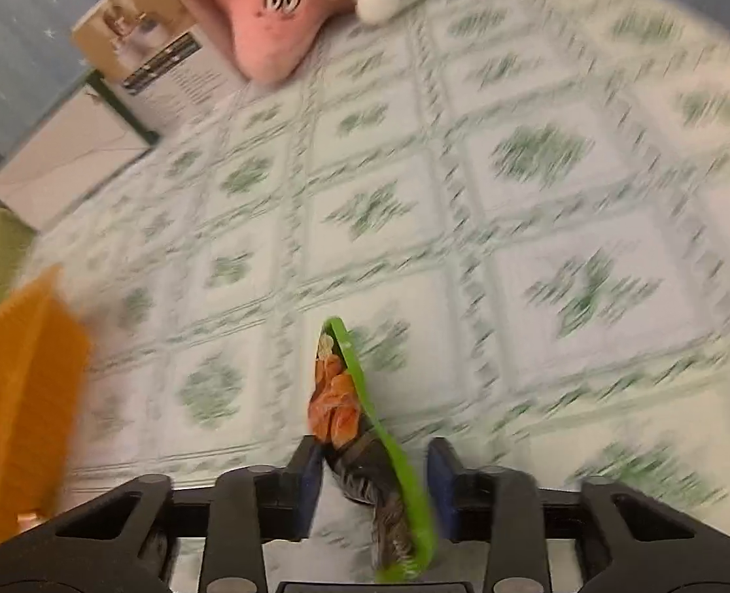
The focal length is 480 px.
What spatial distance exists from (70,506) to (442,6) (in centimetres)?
50.6

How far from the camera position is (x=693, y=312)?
0.16 m

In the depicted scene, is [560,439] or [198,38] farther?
[198,38]

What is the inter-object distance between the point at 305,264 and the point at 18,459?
0.767 feet

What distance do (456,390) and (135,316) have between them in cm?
26.7

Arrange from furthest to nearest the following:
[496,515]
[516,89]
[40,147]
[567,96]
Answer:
[40,147] → [516,89] → [567,96] → [496,515]

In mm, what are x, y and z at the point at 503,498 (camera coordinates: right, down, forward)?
(26, 37, 83)

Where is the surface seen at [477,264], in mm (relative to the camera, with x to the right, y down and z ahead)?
(52, -15, 224)

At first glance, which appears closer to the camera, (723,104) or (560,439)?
(560,439)

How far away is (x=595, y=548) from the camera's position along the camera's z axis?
0.07m

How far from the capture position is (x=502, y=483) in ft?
0.29

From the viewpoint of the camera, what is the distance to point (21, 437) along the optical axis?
0.855 feet

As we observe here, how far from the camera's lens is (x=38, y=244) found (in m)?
0.61

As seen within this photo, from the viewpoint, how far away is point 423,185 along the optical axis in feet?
0.88

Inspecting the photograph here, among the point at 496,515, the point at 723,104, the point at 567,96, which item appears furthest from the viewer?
the point at 567,96

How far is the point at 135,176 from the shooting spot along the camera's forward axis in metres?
0.52

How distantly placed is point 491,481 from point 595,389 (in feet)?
0.31

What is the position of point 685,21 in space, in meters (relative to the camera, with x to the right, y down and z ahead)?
(0.212, -0.191, 0.238)

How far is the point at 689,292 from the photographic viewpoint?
0.17 metres

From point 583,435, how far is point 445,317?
0.08 meters

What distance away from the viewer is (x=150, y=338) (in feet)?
1.07

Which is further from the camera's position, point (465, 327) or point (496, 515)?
point (465, 327)

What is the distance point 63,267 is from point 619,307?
1.816ft
